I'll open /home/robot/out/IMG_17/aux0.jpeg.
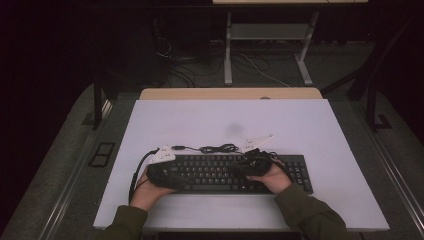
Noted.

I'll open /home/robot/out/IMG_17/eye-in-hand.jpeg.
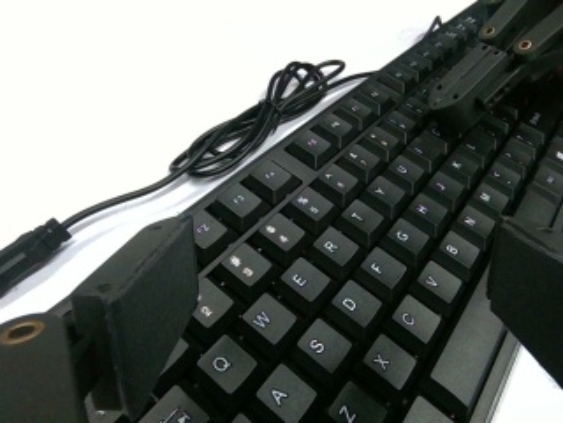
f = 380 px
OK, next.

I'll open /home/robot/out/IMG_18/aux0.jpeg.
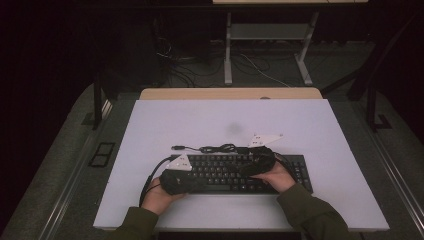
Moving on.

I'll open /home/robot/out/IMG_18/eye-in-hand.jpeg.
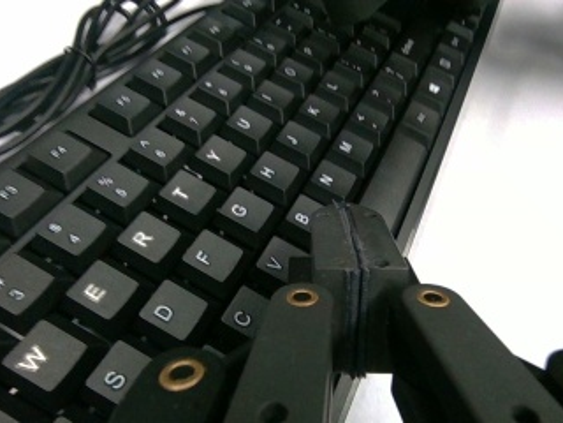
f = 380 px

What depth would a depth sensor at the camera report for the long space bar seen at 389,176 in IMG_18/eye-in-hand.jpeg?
roughly 144 millimetres
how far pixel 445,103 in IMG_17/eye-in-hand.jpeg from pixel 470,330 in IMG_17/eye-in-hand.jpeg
roughly 105 millimetres
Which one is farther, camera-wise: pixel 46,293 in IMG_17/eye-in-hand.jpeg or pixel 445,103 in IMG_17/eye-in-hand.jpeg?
pixel 445,103 in IMG_17/eye-in-hand.jpeg
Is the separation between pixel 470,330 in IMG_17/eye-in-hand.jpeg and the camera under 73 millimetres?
no
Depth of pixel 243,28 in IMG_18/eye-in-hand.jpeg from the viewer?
roughly 181 millimetres
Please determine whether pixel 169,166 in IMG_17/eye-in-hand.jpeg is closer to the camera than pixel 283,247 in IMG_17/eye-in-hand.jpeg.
no
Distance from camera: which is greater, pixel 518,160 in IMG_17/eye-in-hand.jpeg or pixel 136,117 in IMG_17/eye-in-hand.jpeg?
pixel 136,117 in IMG_17/eye-in-hand.jpeg
